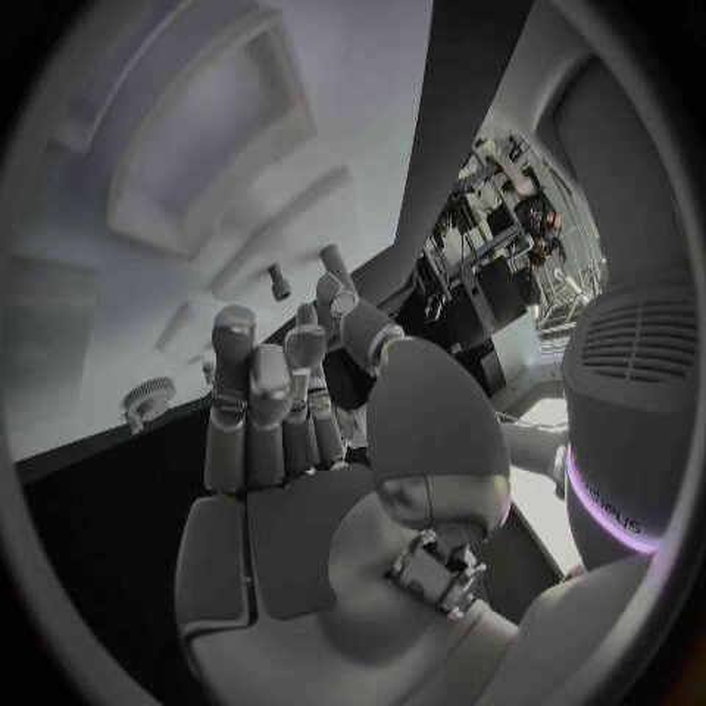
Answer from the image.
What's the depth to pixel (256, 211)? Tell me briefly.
Looks like 9.0 cm.
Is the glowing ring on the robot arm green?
No, it's purple.
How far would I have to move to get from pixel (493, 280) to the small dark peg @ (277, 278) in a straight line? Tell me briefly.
Approximately 124.9 cm.
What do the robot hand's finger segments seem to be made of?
Grey plastic or metal
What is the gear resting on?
The gear is on the pale tabletop, near its edge.
